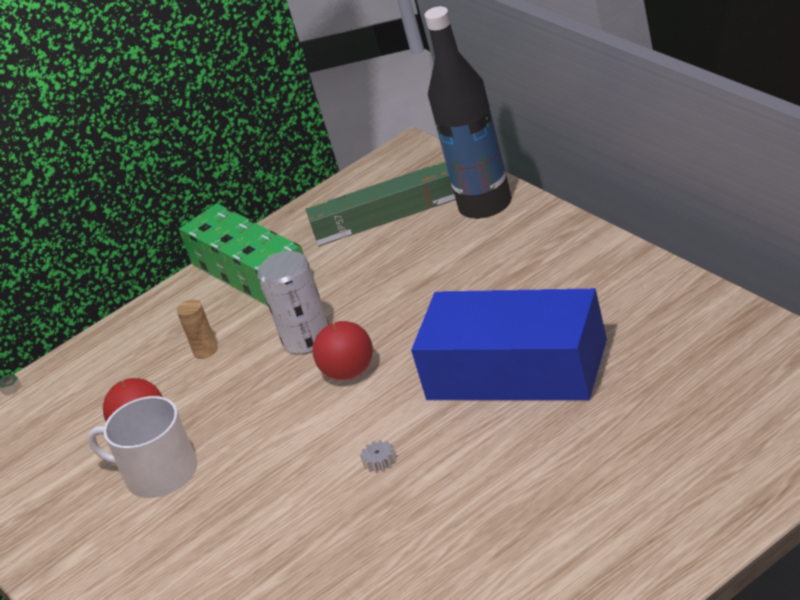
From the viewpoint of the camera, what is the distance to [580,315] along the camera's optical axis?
2.202 m

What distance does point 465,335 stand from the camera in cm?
222.4

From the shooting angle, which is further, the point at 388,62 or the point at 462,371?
the point at 388,62

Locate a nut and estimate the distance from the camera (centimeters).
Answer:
[9, 384], 248.6 centimeters

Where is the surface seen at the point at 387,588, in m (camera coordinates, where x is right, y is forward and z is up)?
(-0.014, 2.038, -0.313)

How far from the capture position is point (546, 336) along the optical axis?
86.07 inches

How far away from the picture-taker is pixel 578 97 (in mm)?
2509

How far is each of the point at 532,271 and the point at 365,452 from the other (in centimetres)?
38.0

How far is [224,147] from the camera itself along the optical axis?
9.731ft

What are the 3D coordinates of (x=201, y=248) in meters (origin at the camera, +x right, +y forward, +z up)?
(-0.272, 2.573, 0.071)

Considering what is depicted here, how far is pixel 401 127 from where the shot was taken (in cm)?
372.7

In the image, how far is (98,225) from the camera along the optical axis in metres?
2.877

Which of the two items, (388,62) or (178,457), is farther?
(388,62)

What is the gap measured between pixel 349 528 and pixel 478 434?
19.6 centimetres

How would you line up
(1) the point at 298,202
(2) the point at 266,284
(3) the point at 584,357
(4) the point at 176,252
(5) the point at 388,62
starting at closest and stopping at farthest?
(3) the point at 584,357, (2) the point at 266,284, (1) the point at 298,202, (4) the point at 176,252, (5) the point at 388,62

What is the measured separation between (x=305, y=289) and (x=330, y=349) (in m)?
0.097

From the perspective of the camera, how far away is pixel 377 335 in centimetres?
240.2

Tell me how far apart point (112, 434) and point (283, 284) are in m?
0.281

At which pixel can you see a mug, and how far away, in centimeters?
[148, 447], 220.7 centimeters
